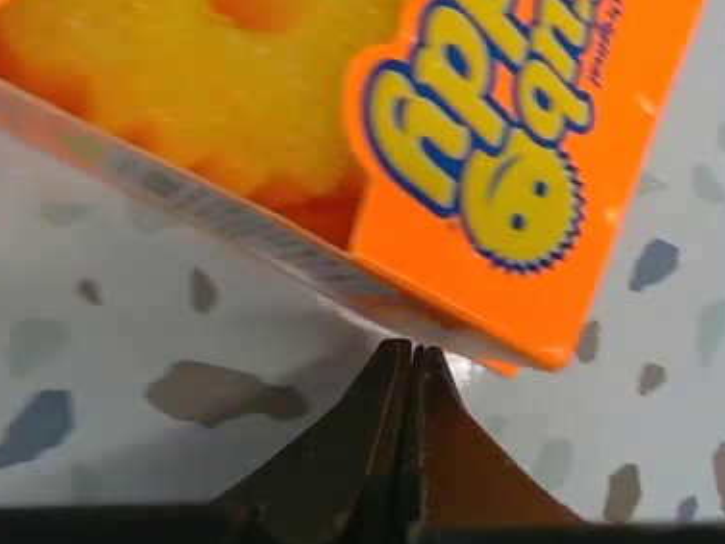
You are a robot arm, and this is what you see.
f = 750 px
If I'm looking through this camera, how far away is the surface at <381, 321>?
A. 0.064 metres B. 0.101 metres C. 0.159 metres D. 0.040 metres
C. 0.159 metres
Camera distance of the surface at <147, 439>?
A. 0.212 metres B. 0.306 metres C. 0.147 metres D. 0.443 metres
C. 0.147 metres
Please tell me the depth of the surface at <622, 469> as seen from the camera.
A. 0.125 metres B. 0.190 metres
B. 0.190 metres
Need the farther of the surface at <204, 187> and the surface at <618, 266> from the camera.
A. the surface at <618, 266> B. the surface at <204, 187>
A. the surface at <618, 266>
What depth would a depth sensor at the camera report for the surface at <625, 393>?
A. 0.190 metres B. 0.390 metres C. 0.092 metres D. 0.045 metres
A. 0.190 metres
If you measured straight from the surface at <652, 381> to the surface at <618, 266> with a ruler, what would you get?
A. 0.033 metres B. 0.019 metres
A. 0.033 metres
